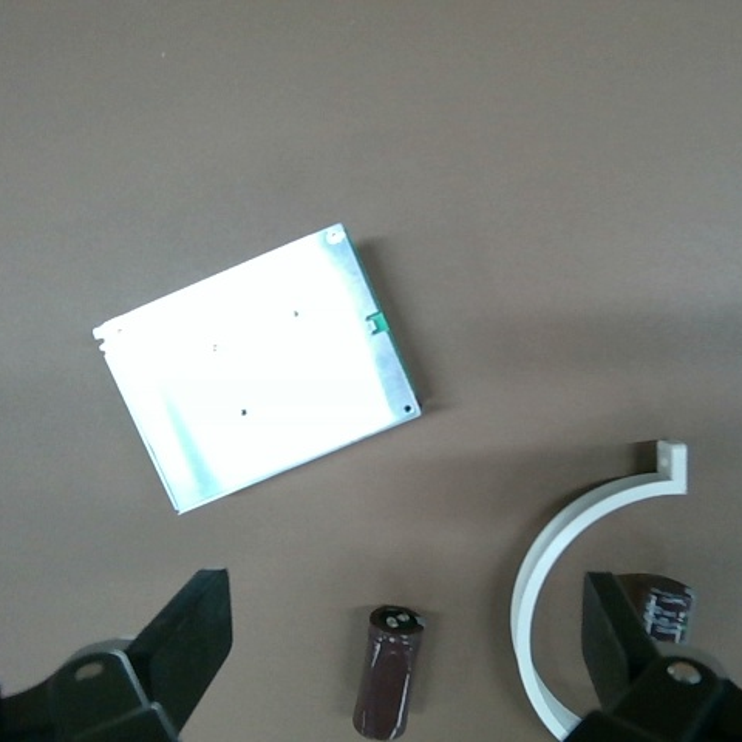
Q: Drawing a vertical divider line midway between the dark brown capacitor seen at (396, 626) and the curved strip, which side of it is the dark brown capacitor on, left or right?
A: left
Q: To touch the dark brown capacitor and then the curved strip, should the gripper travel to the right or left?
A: right
